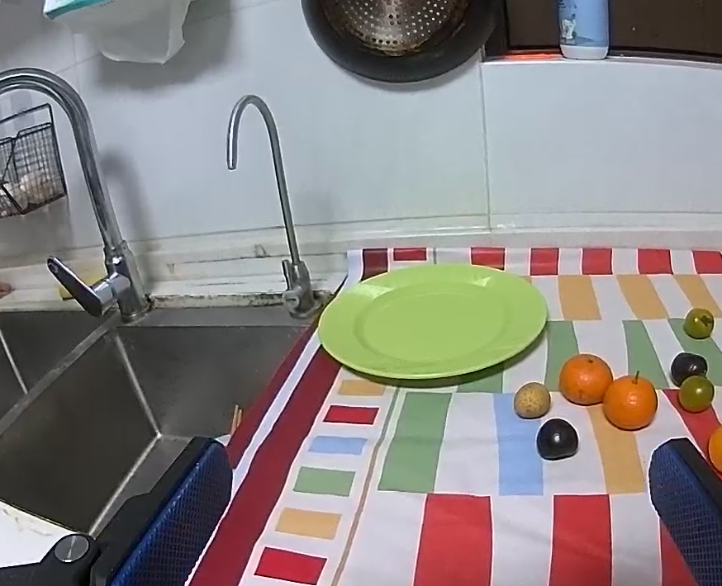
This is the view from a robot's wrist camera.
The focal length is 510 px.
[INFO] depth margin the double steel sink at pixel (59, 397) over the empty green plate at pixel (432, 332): 8.2 cm
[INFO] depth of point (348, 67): 54.9 cm
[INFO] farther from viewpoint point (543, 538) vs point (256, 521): point (256, 521)
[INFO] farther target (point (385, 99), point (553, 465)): point (385, 99)
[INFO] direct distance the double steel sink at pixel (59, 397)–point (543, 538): 58.1 cm
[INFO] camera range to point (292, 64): 57.4 cm
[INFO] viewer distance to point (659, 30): 49.9 cm
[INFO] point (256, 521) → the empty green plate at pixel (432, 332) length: 24.9 cm
